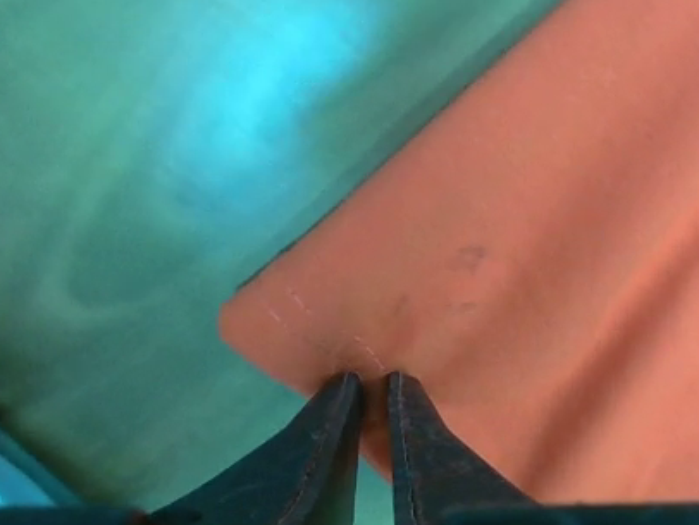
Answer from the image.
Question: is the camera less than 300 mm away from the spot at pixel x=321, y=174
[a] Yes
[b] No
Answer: a

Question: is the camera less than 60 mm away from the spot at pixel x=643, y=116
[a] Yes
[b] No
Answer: b

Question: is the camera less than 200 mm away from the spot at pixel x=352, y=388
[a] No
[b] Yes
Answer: b

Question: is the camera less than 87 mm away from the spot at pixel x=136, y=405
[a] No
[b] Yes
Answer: a

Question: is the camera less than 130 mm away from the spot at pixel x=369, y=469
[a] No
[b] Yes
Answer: a

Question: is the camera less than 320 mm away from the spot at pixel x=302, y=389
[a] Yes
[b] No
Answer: a

